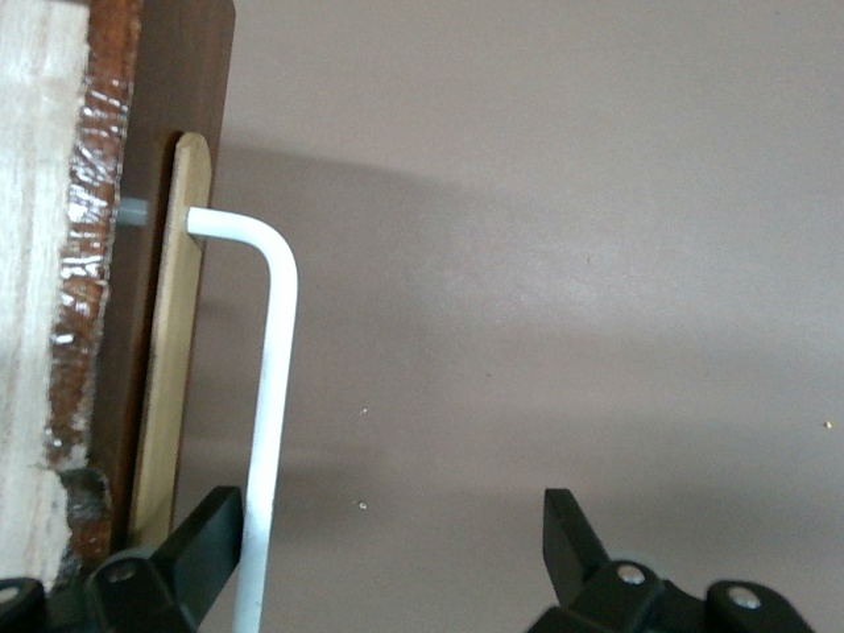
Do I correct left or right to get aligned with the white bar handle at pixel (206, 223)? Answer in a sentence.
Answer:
Relative to the end effector, the white bar handle at pixel (206, 223) falls on the left.
